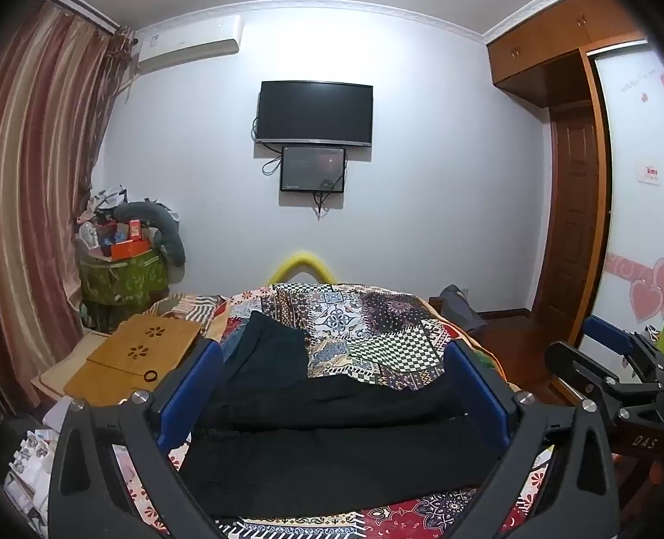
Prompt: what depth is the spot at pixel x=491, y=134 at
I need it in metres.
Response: 1.559 m

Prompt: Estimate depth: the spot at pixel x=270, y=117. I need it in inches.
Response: 54.5 in

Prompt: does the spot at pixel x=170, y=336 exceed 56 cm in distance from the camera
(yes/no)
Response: Yes

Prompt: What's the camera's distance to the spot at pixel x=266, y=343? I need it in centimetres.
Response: 70.3 cm

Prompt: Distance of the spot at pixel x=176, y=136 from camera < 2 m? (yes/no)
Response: Yes

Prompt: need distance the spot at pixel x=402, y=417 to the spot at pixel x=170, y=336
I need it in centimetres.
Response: 76.7 cm

